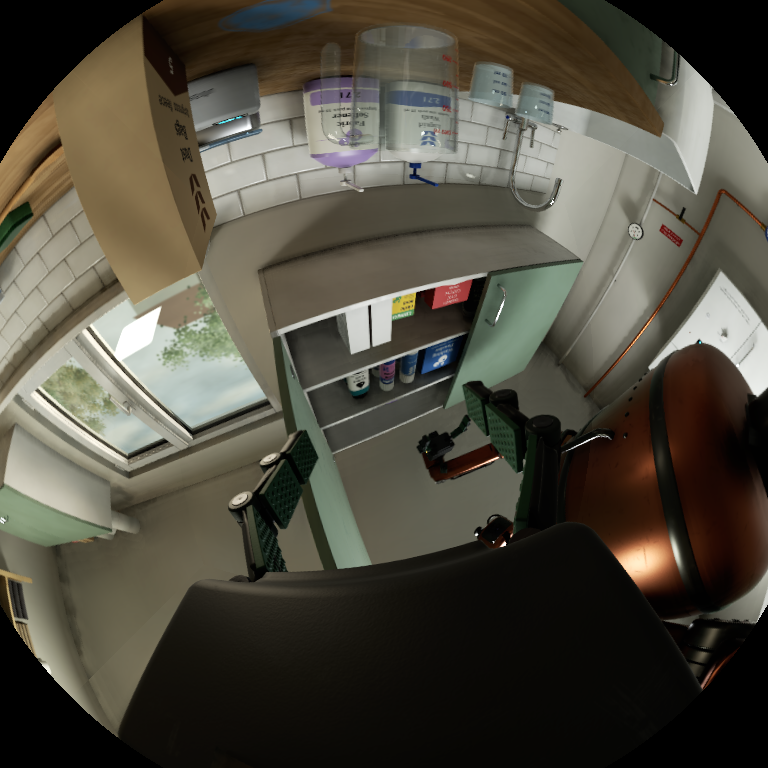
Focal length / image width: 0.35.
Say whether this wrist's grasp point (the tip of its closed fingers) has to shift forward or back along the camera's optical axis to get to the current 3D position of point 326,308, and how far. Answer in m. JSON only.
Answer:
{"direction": "forward", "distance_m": 0.381}

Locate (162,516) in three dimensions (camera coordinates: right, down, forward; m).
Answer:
(-1.490, 0.891, 1.198)

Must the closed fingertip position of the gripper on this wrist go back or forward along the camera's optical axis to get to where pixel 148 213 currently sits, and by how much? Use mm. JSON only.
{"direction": "back", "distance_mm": 79}

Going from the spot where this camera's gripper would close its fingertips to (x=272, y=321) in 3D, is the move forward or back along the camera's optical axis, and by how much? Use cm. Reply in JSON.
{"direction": "forward", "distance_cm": 36.1}

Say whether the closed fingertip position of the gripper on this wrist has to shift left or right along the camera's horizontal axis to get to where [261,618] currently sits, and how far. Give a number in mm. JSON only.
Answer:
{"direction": "left", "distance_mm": 24}

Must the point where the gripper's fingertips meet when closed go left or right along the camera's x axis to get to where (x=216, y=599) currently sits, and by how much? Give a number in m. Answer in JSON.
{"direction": "left", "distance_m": 0.038}

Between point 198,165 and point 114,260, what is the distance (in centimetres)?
13.4

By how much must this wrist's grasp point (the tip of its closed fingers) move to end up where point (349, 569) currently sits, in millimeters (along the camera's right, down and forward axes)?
(-9, 10, -120)

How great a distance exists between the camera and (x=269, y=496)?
11.2 cm

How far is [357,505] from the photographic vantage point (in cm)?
136.1

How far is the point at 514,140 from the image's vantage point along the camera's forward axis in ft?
1.893

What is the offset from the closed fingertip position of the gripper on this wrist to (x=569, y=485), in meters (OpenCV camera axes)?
(0.255, 0.111, 0.122)

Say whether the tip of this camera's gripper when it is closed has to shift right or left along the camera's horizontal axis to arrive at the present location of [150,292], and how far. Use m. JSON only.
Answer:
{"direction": "left", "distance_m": 0.160}

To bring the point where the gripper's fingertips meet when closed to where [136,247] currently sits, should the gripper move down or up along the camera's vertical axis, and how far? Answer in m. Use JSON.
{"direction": "up", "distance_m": 0.114}

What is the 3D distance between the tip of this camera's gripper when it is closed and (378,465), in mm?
1401

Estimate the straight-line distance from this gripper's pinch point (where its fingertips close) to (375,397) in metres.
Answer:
0.836

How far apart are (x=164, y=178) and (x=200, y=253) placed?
0.063 metres

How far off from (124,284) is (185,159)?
4.09 inches

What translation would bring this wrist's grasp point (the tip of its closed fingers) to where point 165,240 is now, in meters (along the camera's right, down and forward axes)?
(-0.136, -0.118, -0.060)

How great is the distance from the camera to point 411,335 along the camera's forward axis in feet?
2.762
